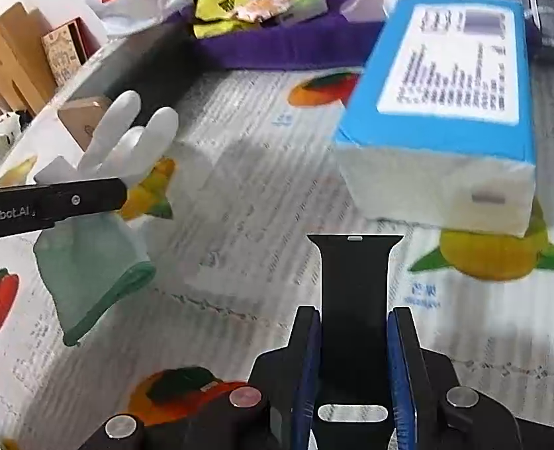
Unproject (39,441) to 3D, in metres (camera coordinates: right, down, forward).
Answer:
(-0.157, 0.133, 0.199)

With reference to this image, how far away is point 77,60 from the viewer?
34.08 inches

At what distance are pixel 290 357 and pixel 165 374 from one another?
0.131 metres

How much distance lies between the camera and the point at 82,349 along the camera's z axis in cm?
22.9

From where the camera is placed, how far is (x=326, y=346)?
0.119 metres

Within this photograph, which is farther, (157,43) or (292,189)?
(157,43)

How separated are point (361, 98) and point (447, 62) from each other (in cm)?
5.0

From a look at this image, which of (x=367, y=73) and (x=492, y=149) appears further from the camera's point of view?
(x=367, y=73)

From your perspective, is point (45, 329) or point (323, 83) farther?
point (323, 83)

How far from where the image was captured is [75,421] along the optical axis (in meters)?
0.199

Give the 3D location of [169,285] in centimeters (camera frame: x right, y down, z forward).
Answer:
(-6.4, 3.5, 23.4)

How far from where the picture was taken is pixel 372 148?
0.167 metres

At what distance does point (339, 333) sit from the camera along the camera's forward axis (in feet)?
0.396

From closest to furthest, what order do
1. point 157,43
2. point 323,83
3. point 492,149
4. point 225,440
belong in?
point 225,440, point 492,149, point 323,83, point 157,43

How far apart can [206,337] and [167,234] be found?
83 mm

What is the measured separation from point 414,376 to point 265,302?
12.8 cm

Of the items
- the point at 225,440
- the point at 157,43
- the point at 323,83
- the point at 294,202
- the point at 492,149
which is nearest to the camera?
the point at 225,440

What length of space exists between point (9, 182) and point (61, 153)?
92 millimetres

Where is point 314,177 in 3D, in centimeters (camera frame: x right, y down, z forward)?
(2.2, -2.9, 24.7)

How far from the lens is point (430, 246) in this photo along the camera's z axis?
19.0 cm

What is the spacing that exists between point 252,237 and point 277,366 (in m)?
0.145

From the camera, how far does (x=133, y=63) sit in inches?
12.32

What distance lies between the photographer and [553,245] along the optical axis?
16.3cm
